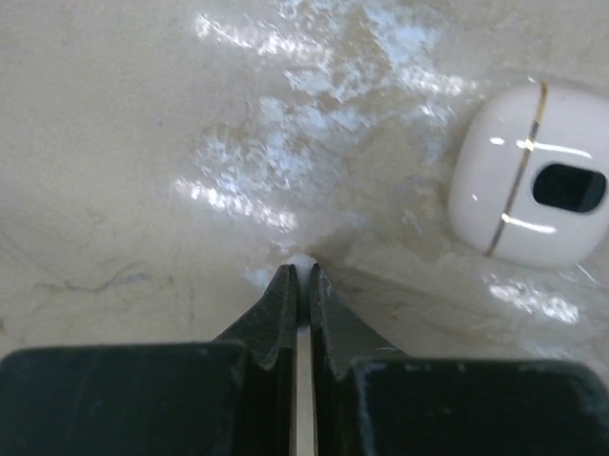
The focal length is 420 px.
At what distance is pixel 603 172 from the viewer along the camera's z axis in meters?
0.108

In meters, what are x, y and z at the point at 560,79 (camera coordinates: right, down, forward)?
(0.079, -0.046, 0.126)

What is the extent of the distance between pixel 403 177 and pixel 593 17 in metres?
0.073

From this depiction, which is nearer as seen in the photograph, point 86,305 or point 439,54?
point 439,54

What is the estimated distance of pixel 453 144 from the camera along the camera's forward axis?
13.8 centimetres

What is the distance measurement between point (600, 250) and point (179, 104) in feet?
0.520

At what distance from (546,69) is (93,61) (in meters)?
0.168

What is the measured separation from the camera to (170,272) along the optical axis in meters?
0.179

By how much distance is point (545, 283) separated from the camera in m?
0.140

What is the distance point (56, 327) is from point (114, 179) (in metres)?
0.085

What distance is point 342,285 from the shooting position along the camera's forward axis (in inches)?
6.27

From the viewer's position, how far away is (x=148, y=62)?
0.161m

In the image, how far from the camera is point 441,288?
149 millimetres

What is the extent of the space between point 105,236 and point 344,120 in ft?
0.384

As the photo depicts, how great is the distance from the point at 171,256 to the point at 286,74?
0.292 feet

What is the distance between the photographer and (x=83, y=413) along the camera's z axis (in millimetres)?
31

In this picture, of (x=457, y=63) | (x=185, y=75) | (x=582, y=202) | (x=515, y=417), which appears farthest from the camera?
(x=185, y=75)

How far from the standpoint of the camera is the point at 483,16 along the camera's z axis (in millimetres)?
128

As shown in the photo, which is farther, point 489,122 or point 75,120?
point 75,120

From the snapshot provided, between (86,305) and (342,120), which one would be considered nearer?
(342,120)

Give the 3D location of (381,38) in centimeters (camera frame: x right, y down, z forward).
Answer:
(2.6, -6.4, 13.7)

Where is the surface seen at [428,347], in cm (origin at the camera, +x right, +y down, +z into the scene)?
(4.7, 4.5, 15.5)

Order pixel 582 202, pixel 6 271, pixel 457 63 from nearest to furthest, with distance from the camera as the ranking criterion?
pixel 582 202 → pixel 457 63 → pixel 6 271
